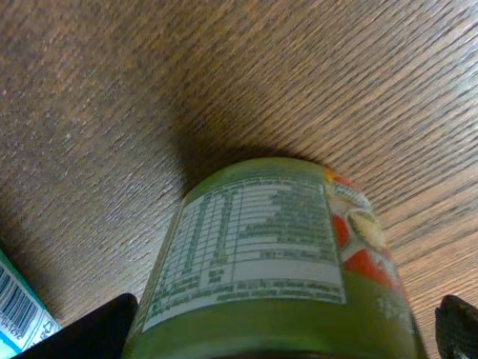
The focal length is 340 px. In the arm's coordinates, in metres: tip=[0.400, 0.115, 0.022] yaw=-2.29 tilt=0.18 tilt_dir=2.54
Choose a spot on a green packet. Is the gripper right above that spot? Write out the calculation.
Green packet: at (4, 321)
Where the gripper would land: (283, 238)
Gap right in the image ≈ -0.093 m
Gap up in the image ≈ -0.018 m
Image right, in the arm's axes = (cos(yaw), sin(yaw)) = (cos(-2.29), sin(-2.29)) = (-0.659, -0.752)
Image up, in the arm's axes = (-sin(yaw), cos(yaw)) = (0.752, -0.659)
Move = gap right * image right + gap up * image up = -0.093 * (-0.659, -0.752) + (-0.018) * (0.752, -0.659) = (0.048, 0.082) m
Target = tip + move = (0.400, 0.115) + (0.048, 0.082) = (0.448, 0.197) m
Length of the move = sqrt(0.048^2 + 0.082^2) = 0.095 m
Lined up (within 0.02 m)? 0.095 >= 0.02, so no
